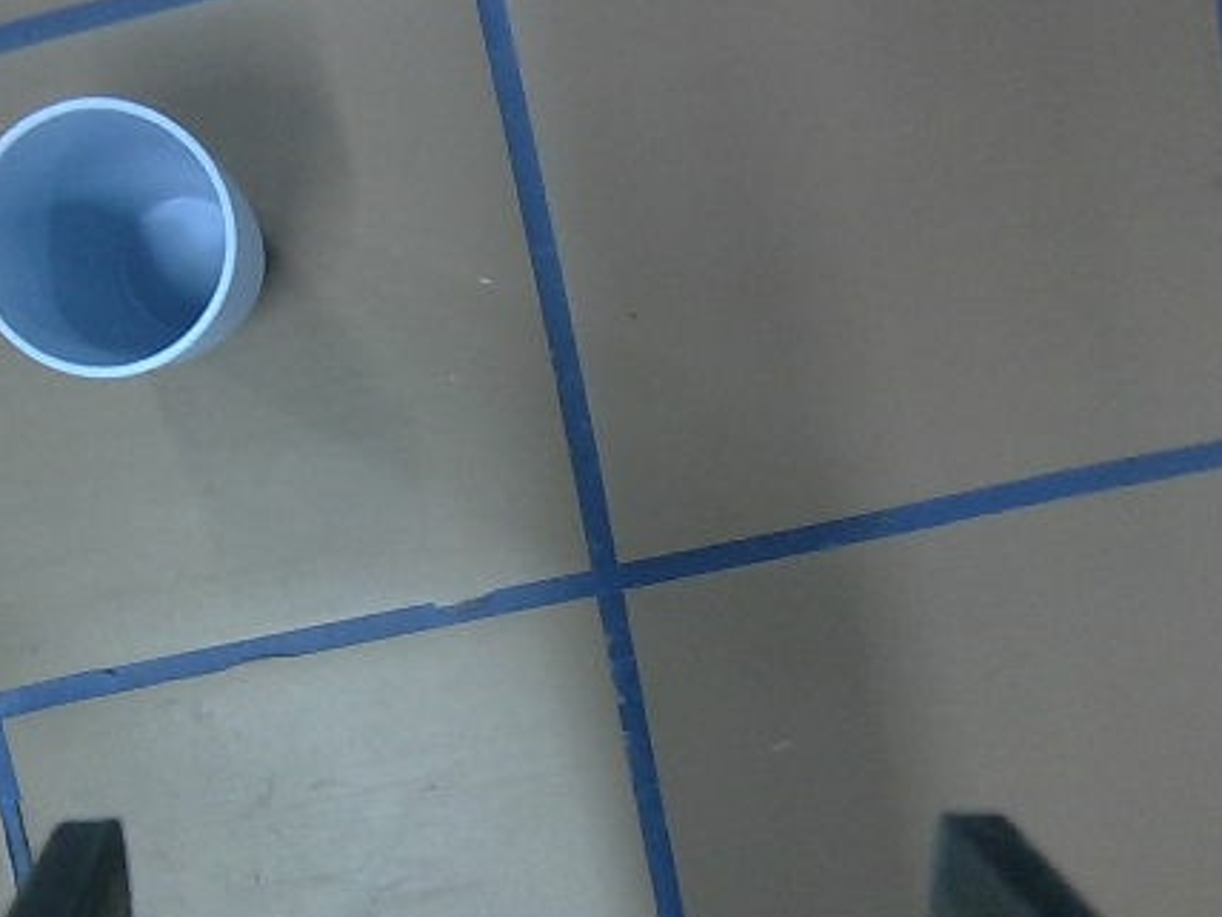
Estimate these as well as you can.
Question: How wide is the cup at (x=112, y=247) from the gripper's point of view? I need it in cm.
Answer: 8.1

